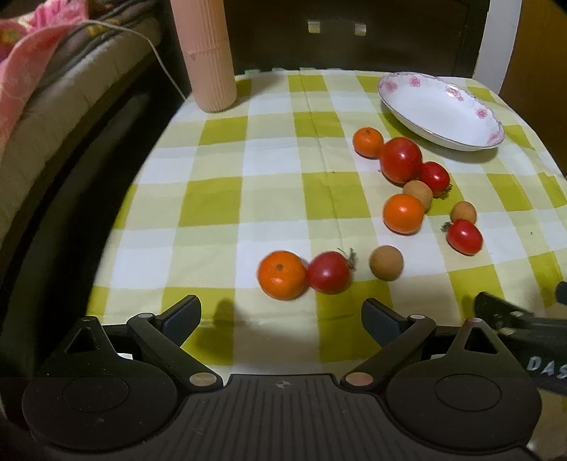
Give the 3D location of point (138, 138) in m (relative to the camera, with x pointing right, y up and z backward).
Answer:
(-0.198, 0.139, -0.305)

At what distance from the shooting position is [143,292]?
0.183 m

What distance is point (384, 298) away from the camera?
17.6cm

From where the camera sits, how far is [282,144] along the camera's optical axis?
269mm

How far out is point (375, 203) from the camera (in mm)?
223

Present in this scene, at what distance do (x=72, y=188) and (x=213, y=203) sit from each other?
0.148 metres

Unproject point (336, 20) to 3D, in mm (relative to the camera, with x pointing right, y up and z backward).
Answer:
(83, 338, -297)

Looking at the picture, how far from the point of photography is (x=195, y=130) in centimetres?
29.4

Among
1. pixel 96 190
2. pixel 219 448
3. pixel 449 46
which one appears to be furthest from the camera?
pixel 449 46

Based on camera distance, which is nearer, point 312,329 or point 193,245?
point 312,329

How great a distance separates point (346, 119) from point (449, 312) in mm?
242

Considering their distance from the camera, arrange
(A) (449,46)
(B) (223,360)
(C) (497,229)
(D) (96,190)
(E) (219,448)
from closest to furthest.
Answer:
(E) (219,448) → (B) (223,360) → (C) (497,229) → (D) (96,190) → (A) (449,46)

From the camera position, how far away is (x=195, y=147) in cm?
27.4

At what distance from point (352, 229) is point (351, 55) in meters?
0.333

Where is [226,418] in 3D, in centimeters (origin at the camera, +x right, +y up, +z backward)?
(-1.2, -3.8, -4.6)

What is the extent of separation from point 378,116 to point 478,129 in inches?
5.87

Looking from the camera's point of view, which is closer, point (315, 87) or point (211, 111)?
point (211, 111)

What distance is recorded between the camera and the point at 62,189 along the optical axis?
182 mm

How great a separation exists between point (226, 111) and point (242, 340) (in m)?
0.284

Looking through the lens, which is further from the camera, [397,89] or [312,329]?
[397,89]

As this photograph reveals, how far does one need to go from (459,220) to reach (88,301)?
1.054ft

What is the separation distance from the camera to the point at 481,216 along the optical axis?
0.209m

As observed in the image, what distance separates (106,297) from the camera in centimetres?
18.0
